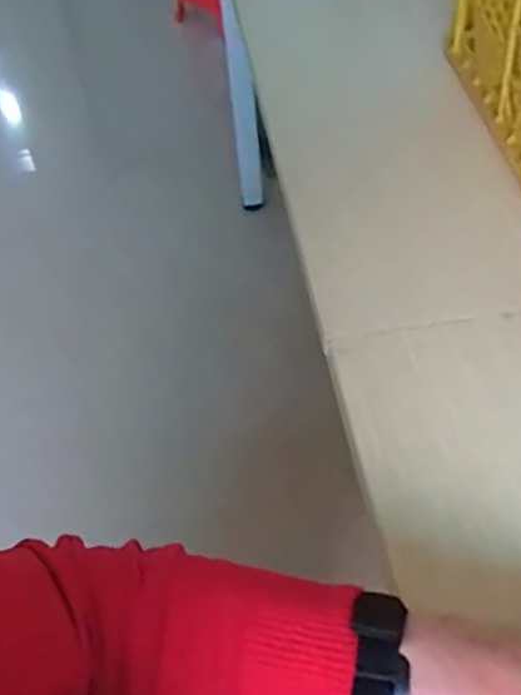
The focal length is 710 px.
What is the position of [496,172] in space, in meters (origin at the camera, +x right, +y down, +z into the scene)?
(0.219, -0.163, 0.658)

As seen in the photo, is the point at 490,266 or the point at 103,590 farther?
the point at 490,266

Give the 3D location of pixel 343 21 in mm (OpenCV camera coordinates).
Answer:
(203, -795, 1713)

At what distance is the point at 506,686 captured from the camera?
311 millimetres

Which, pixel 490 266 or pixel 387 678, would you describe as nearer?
pixel 387 678

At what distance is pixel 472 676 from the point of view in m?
0.314

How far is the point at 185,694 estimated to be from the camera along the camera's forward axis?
0.323 m

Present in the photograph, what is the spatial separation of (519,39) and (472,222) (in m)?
0.170

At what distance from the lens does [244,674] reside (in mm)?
321

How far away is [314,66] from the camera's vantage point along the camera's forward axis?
1783mm

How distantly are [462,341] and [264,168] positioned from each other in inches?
59.16

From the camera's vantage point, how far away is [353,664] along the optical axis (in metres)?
0.311

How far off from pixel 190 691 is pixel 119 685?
33 mm

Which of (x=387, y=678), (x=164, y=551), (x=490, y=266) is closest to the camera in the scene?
(x=387, y=678)

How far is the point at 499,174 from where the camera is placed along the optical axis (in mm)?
655

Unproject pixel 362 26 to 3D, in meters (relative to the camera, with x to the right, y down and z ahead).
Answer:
(0.252, -0.792, 1.734)

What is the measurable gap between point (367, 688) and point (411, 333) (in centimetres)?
27.8

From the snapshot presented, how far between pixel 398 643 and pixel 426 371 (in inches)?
9.07

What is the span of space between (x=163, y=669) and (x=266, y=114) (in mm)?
1716

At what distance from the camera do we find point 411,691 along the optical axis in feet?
1.022

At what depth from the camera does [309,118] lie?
1888mm

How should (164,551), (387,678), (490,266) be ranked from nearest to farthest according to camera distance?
(387,678) < (164,551) < (490,266)
